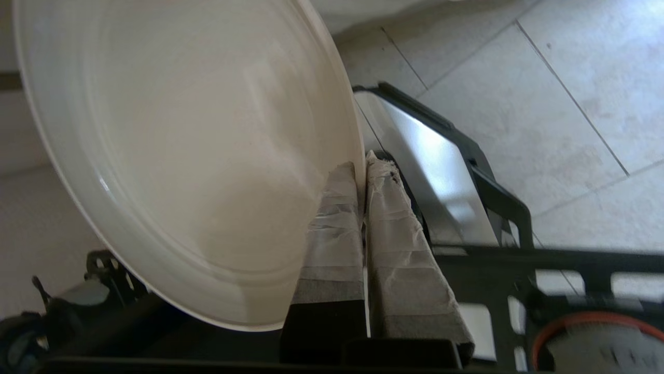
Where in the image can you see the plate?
(181, 156)

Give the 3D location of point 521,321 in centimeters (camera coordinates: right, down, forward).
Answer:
(14.9, 10.6, 26.6)

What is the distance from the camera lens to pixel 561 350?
224 mm

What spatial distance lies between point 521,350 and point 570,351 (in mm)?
61

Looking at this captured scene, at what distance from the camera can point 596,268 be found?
242 mm

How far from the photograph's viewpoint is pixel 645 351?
0.20 meters

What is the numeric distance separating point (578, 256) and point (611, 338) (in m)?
0.06

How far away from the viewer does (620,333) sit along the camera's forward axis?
21.1 centimetres

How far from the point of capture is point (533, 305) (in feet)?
0.84

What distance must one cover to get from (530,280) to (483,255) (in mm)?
38

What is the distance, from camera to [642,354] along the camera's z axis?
0.646 feet

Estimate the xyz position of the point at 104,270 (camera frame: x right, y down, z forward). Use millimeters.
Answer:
(-382, 135, 550)

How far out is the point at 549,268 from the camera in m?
0.26

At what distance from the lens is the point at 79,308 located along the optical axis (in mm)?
495

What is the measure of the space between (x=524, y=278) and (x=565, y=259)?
0.03m
